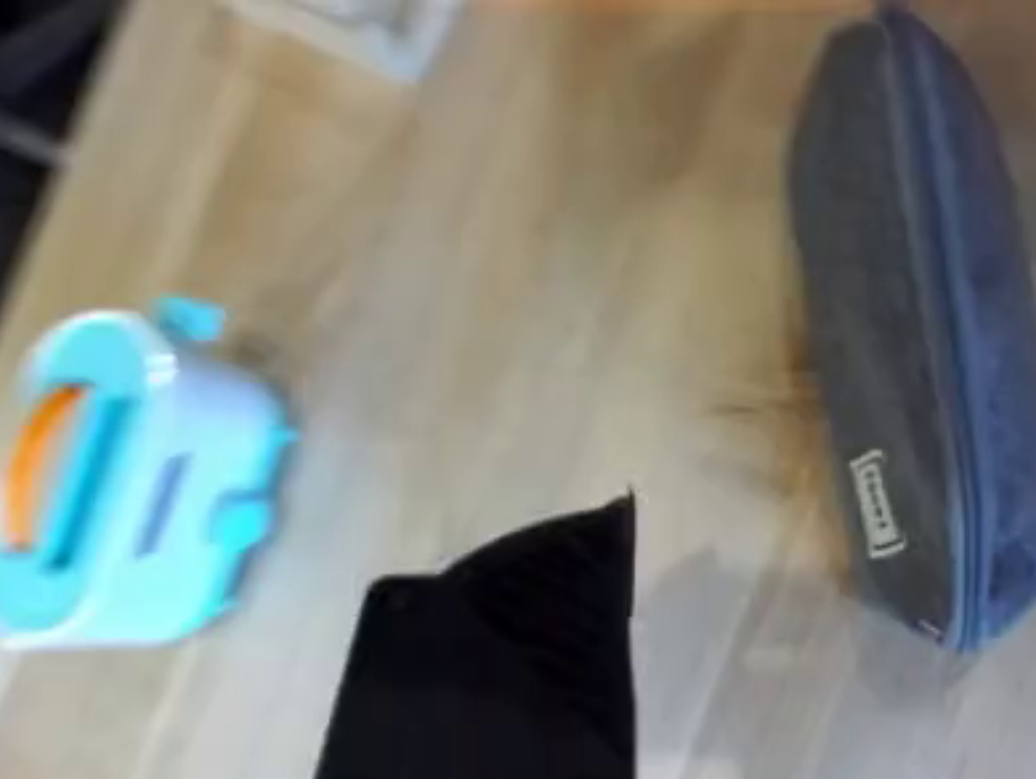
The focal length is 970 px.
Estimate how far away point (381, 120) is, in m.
0.461
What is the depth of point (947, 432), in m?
0.310
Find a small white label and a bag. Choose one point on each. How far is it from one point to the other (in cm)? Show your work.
Small white label: at (888, 543), depth ≈ 35.2 cm
Bag: at (923, 304), depth ≈ 31.2 cm
Offset in the image plane ≈ 7.9 cm
Depth offset = 35.2 - 31.2 = 4.0 cm
Distance = sqrt(offset in the image plane^2 + depth offset^2) = sqrt(7.9^2 + 4.0^2) = 8.9 cm
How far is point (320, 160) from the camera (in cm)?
46.5
